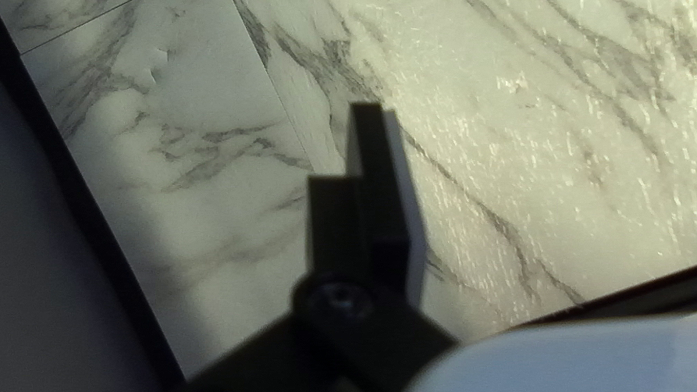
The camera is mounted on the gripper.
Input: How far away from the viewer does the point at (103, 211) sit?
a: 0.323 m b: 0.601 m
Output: b
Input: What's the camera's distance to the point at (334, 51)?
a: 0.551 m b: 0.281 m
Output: a
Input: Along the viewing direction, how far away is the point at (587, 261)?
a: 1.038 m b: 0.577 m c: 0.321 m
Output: b
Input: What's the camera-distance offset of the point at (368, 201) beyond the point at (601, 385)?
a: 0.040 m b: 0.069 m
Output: a
